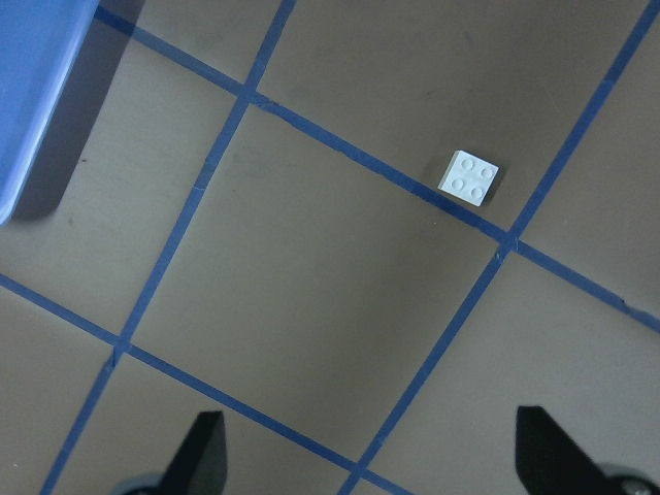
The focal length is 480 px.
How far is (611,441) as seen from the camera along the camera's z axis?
0.412 meters

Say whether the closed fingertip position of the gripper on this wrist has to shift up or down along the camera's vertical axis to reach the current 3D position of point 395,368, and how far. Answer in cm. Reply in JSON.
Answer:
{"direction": "down", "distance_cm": 4.6}

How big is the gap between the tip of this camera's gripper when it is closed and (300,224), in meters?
0.245

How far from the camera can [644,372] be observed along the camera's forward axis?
398mm

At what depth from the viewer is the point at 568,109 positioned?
0.362 m

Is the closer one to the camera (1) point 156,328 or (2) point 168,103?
(2) point 168,103

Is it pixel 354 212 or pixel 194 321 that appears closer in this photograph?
pixel 354 212

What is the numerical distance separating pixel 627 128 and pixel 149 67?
36.9cm

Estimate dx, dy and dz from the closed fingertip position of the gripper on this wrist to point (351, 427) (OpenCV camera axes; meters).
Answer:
(0.005, 0.101, 0.262)

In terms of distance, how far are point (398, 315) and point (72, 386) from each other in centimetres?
29.7

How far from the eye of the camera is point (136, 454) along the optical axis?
43.9 centimetres

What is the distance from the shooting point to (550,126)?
365 millimetres

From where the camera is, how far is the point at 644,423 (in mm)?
407

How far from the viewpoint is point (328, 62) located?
365 millimetres

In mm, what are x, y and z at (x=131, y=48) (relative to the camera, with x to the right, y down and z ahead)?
(-155, -154, 370)

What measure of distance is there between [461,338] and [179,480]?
0.325 metres

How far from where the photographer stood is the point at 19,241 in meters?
0.405

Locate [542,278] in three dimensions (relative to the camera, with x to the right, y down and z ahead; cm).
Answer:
(17.0, 2.5, 38.7)

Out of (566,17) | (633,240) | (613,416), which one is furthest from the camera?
(613,416)

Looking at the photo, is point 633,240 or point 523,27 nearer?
point 523,27

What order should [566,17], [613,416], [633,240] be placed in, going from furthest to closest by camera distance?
[613,416]
[633,240]
[566,17]

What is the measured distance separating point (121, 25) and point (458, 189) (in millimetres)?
286

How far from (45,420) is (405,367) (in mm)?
331

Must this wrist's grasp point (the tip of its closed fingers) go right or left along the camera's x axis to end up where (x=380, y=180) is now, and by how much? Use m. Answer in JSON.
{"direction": "right", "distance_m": 0.026}

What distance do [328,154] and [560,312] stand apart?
229 mm

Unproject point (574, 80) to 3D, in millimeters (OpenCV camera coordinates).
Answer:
(181, -125, 358)

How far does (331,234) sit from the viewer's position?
39.0 cm
